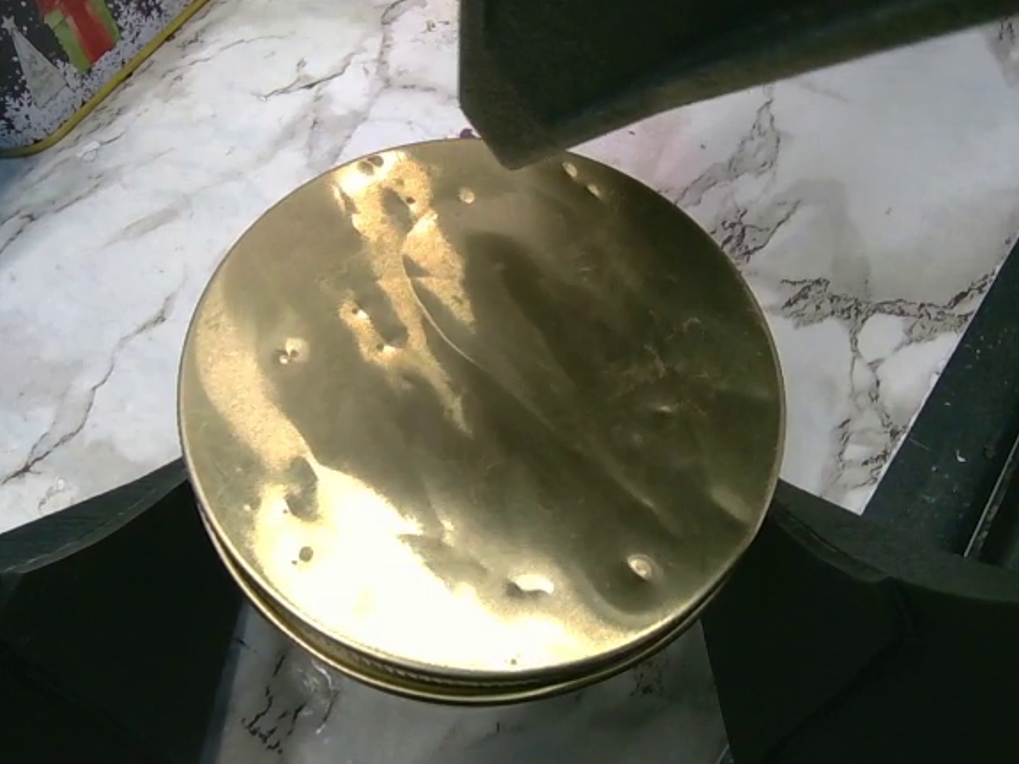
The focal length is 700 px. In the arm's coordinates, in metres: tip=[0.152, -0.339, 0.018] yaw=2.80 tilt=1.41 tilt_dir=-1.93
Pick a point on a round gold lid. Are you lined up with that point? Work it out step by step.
Round gold lid: at (483, 405)
Where the gripper would land if it went straight down: (468, 444)
Error right in the picture ≈ 0.001 m
Error up in the picture ≈ -0.019 m (as if seen from straight overhead; perspective puts the point's pixel above the landing spot)
Picture right, in the arm's axes = (cos(yaw), sin(yaw)) = (cos(2.80), sin(2.80)) = (-0.942, 0.335)
Picture up, in the arm's axes = (-sin(yaw), cos(yaw)) = (-0.335, -0.942)
Move = error right × picture right + error up × picture up = 0.001 × (-0.942, 0.335) + (-0.019) × (-0.335, -0.942) = (0.005, 0.018) m
New position = tip + move = (0.152, -0.339) + (0.005, 0.018) = (0.157, -0.321) m
Distance to move = √(0.005² + 0.018²) = 0.019 m
Lined up (within 0.02 m)? 0.019 < 0.02, so yes
